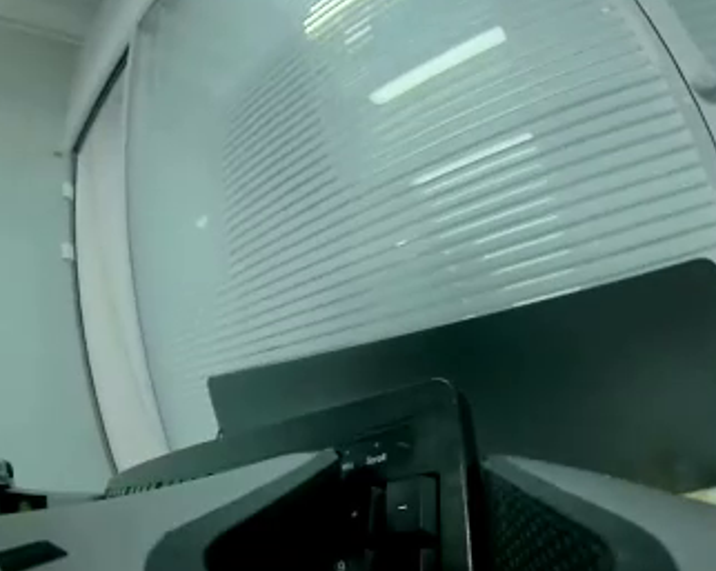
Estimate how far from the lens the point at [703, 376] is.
about 20.2 cm
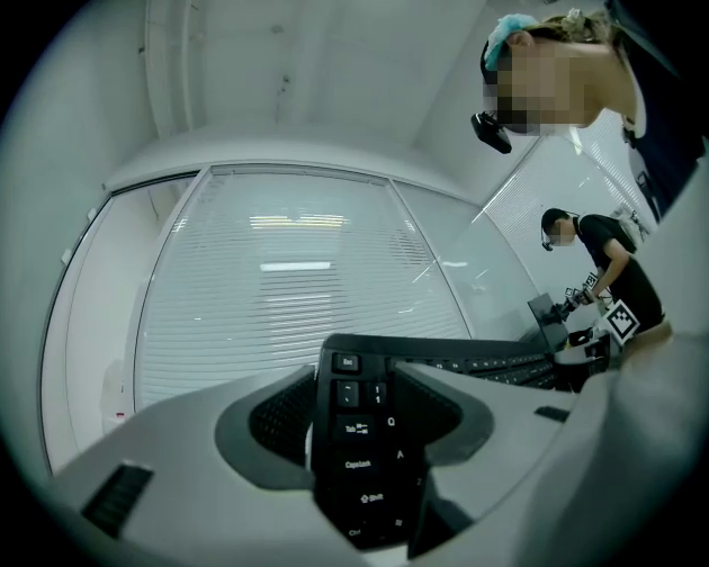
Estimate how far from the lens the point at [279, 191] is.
about 78.7 cm
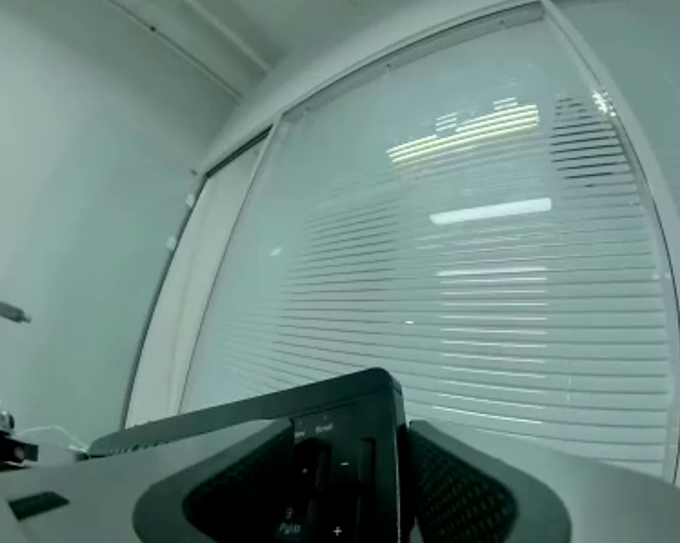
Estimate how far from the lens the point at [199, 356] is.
about 86.9 cm
